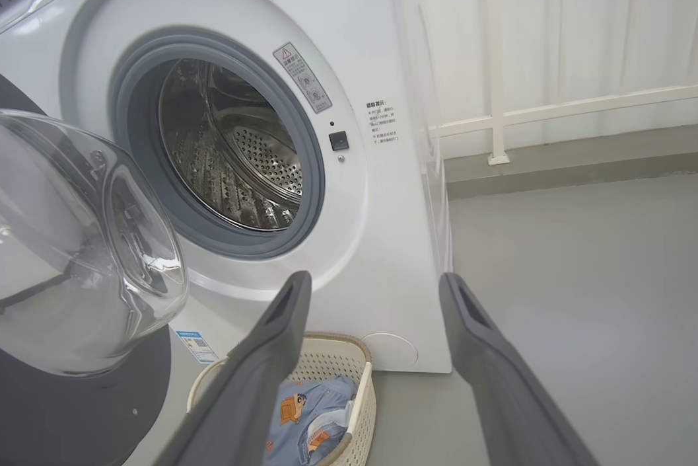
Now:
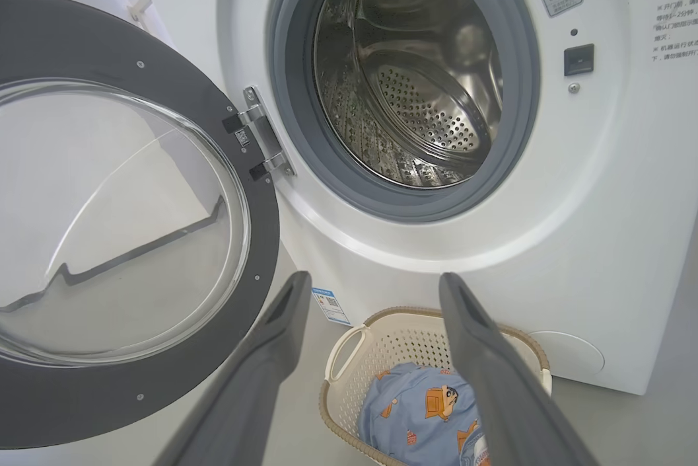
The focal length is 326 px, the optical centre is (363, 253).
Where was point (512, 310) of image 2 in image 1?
[345, 321]
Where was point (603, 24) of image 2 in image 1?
[346, 120]
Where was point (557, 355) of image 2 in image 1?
[385, 354]
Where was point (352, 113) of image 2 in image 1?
[211, 166]
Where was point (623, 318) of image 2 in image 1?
[415, 315]
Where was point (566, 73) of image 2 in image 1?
[334, 149]
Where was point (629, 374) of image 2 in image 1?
[437, 358]
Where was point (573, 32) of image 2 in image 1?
[331, 123]
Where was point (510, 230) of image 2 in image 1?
[329, 258]
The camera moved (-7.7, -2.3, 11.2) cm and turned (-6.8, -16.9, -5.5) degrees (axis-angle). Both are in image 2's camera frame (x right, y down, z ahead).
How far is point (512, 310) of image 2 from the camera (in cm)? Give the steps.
Match in image 1: (345, 321)
Lens distortion: small
With the camera's turn undone = (345, 321) rotated by (6.8, 16.9, 5.5) degrees = (437, 285)
Disparity in x = 437 - 512 = -75 px
Pixels from centre = 437 - 363 = 74 px
Depth = (focal length * move right - pixels from centre * move ahead) / disparity = (326 * (-7.7) - 74 * 11.2) / (-75) = (-2510.2 - 828.8) / (-75) = -3339 / (-75) = 44.5 cm
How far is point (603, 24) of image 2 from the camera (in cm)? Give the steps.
Match in image 1: (346, 120)
Lens distortion: too large to triangulate
Depth: about 24.1 cm
